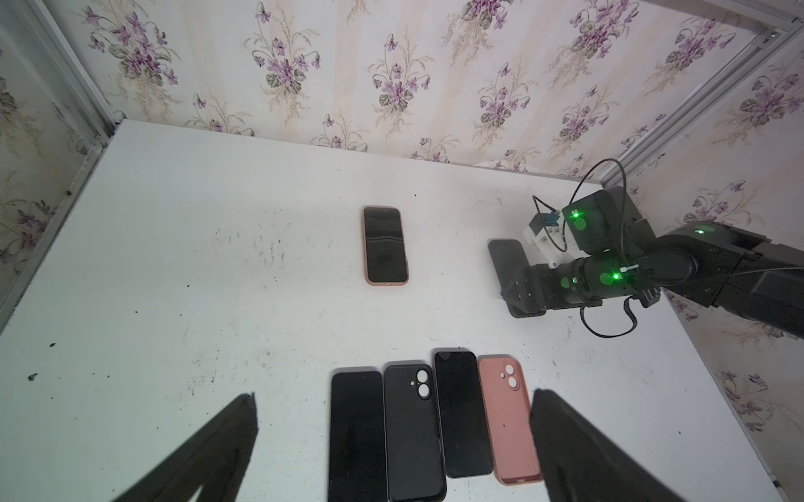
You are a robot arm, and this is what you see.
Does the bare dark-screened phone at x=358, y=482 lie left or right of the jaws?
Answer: left
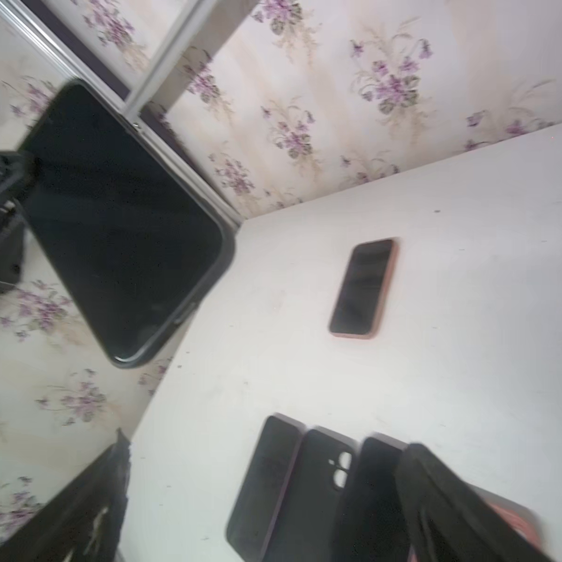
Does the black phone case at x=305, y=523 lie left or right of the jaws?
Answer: right
